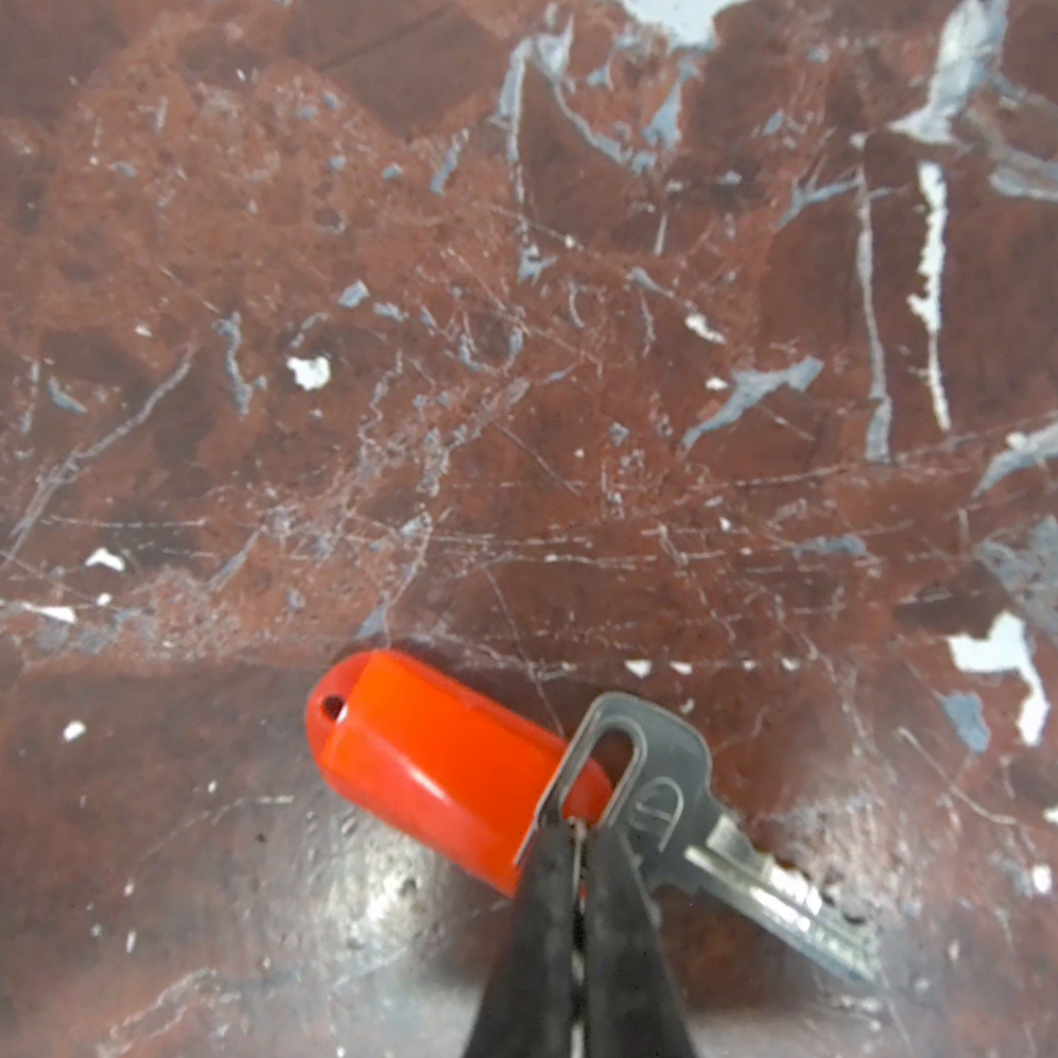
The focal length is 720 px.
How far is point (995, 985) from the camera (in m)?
0.10
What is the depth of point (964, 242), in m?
0.10
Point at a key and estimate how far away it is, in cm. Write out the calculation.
Pixel: (691, 848)
Edge pixels: (573, 740), (875, 949)
Size in the image = √((875 − 573)² + (949 − 740)²) = 367 px
Real size ≈ 5.3 cm
Distance = focal length × real size ÷ size in the image = 720 × 5.3 ÷ 367 = 10.4 cm
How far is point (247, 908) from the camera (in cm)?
11.0
